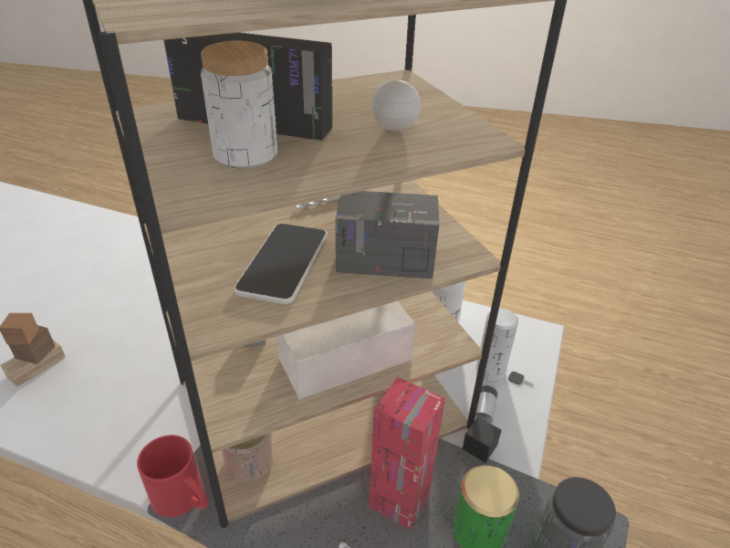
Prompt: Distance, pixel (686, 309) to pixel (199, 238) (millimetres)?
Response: 2046 mm

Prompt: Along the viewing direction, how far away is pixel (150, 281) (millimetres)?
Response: 1239 mm

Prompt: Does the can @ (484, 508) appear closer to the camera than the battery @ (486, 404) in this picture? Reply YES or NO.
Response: YES

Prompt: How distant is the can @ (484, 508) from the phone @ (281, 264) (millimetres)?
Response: 399 mm

